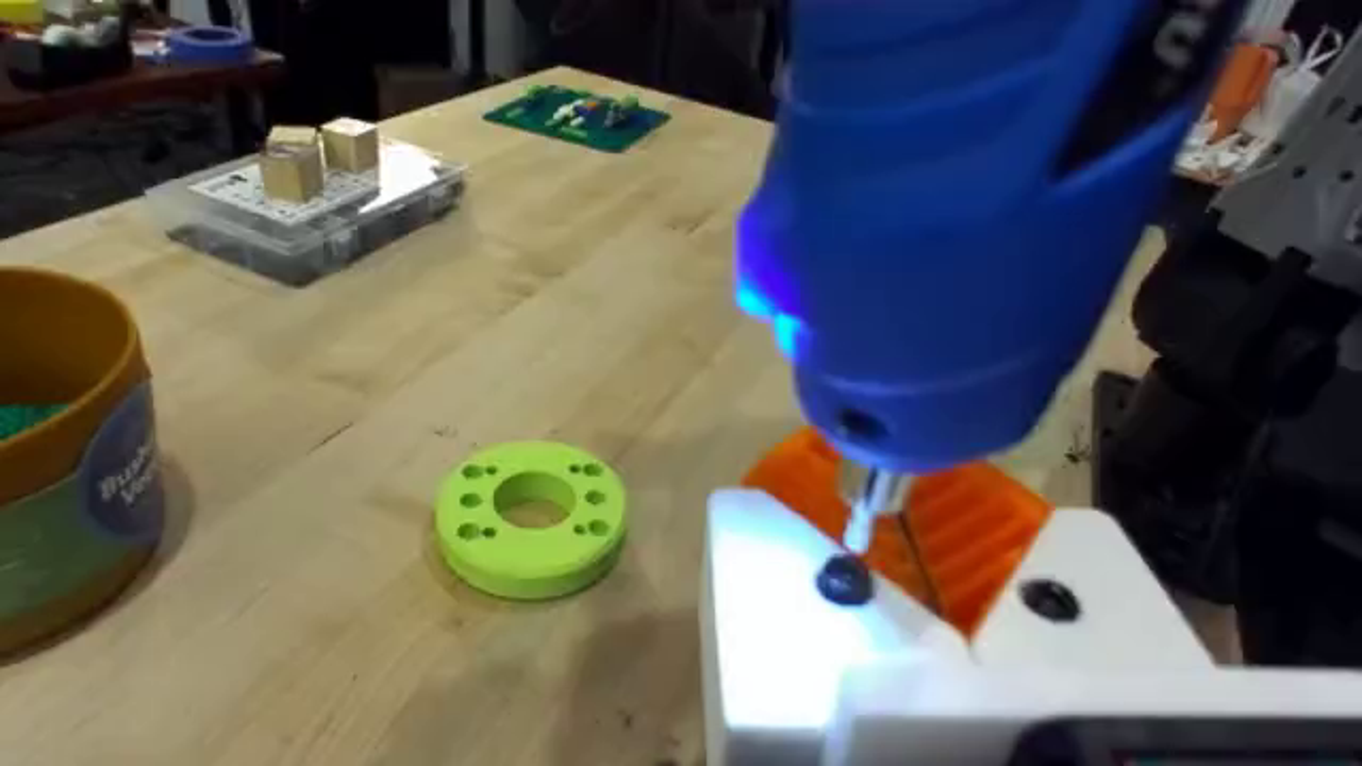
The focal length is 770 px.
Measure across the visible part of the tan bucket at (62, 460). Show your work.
True span ≈ 13.5 cm
Opposite edges: (82, 281), (82, 620)
Span in pixels = 620 - 281 = 339 px
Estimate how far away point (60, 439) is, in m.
0.25
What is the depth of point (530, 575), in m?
0.33
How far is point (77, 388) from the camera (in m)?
0.34
